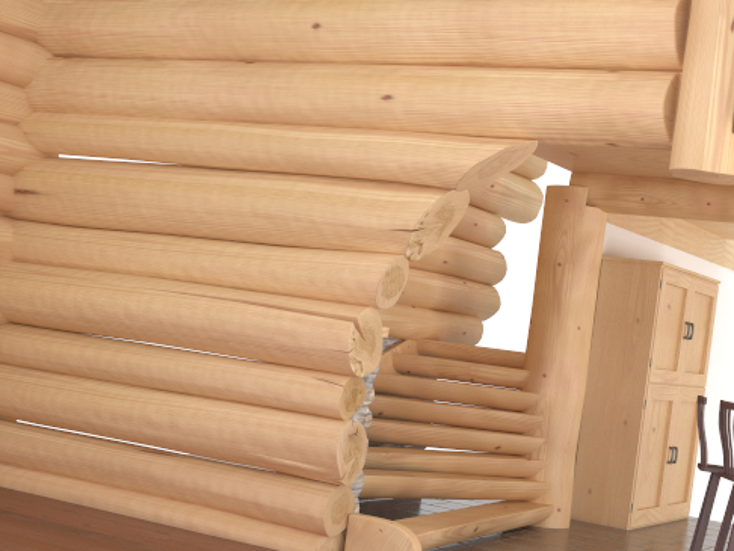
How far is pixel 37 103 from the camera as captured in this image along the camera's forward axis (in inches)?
399

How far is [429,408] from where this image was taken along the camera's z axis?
11.0 metres

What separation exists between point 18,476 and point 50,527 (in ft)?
4.90

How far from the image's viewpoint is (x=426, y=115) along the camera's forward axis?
8.40 metres

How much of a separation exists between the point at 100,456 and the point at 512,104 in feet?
12.6

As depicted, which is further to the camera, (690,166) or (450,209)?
(450,209)

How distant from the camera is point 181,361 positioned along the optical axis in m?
9.18

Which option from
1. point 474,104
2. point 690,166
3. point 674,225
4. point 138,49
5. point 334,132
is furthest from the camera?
point 674,225

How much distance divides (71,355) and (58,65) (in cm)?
215

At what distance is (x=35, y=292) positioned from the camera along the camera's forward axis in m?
9.79

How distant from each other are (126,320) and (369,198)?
1987mm

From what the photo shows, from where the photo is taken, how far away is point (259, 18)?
908cm

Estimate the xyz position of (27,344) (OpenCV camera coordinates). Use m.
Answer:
(-2.47, 0.51, 9.89)

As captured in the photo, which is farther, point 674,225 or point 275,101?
point 674,225

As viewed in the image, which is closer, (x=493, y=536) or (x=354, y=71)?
(x=354, y=71)

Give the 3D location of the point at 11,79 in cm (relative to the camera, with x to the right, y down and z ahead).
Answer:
(-259, -143, 996)

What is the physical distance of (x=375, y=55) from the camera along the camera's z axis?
8.72 meters

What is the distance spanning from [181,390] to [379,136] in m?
2.23

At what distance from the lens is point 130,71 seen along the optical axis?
965 cm

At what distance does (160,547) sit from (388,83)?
3.21 m

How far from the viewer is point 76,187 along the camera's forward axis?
9.83 m

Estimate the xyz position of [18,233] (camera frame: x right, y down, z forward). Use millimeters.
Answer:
(-2599, -312, 10168)

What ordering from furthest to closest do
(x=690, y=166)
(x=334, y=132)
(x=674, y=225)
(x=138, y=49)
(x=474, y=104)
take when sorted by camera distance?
(x=674, y=225), (x=138, y=49), (x=334, y=132), (x=474, y=104), (x=690, y=166)
